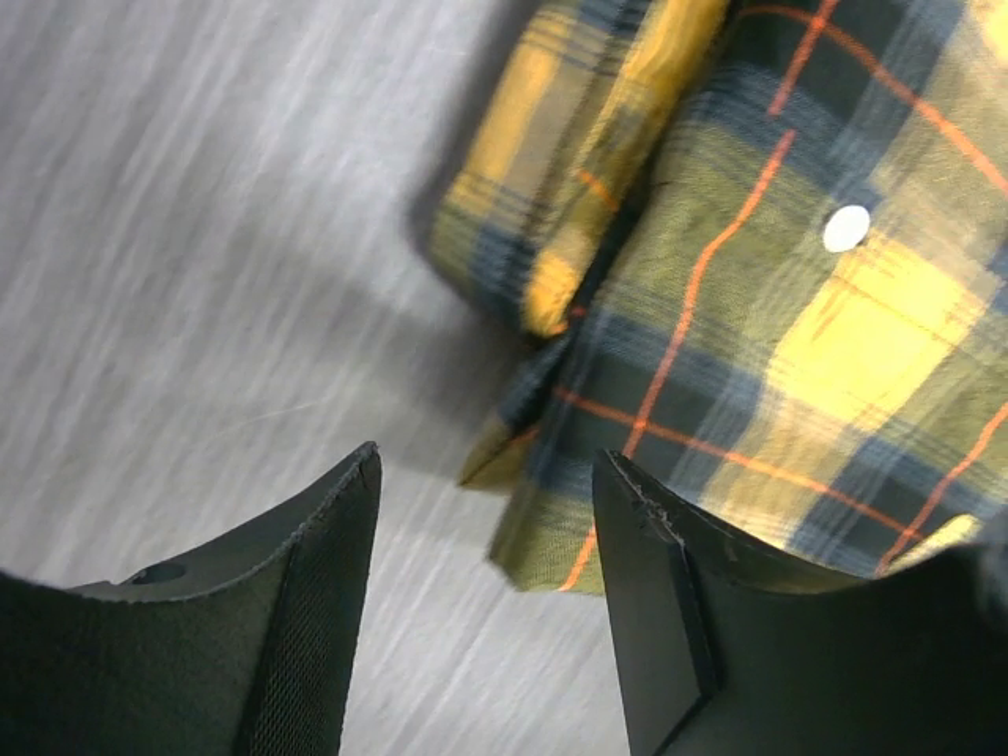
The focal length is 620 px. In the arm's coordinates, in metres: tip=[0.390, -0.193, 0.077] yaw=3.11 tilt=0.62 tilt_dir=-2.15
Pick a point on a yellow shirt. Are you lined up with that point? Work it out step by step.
Yellow shirt: pixel (756, 268)
Spot straight below the gripper: (427, 374)
Gap right in the image ≈ 0.079 m
Gap up in the image ≈ 0.040 m
Image right, in the arm's axes = (cos(yaw), sin(yaw)) = (cos(3.11), sin(3.11)) = (-1.000, 0.032)
Image up, in the arm's axes = (-sin(yaw), cos(yaw)) = (-0.032, -1.000)
Move = gap right · image right + gap up · image up = 0.079 · (-1.000, 0.032) + 0.040 · (-0.032, -1.000) = (-0.080, -0.037) m
New position = tip + move = (0.390, -0.193) + (-0.080, -0.037) = (0.310, -0.230) m
Distance to move = √((-0.080)² + (-0.037)²) = 0.088 m
Lined up (within 0.02 m)? 0.088 ≥ 0.02, so no
